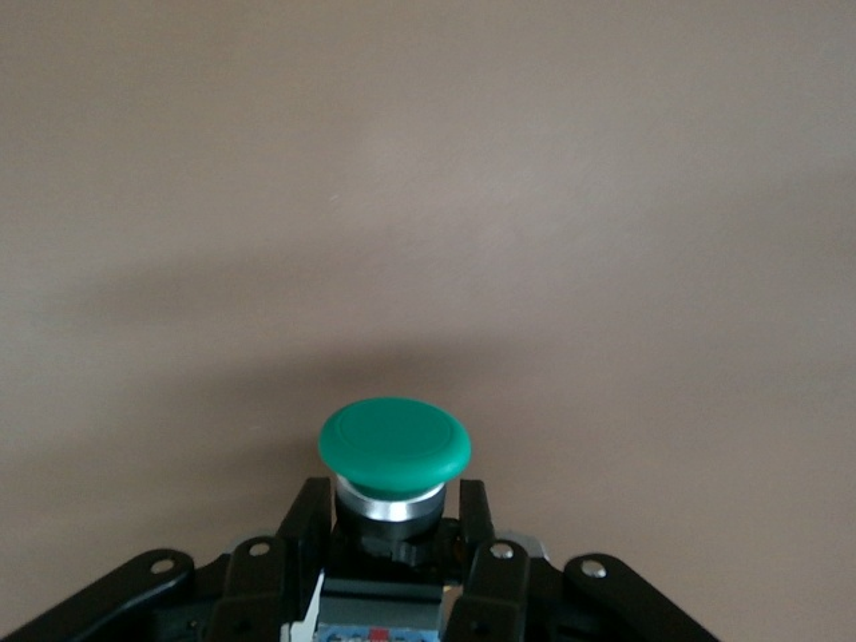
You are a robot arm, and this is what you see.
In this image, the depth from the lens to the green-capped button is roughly 12.9 centimeters.
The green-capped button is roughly 3.8 centimeters across.
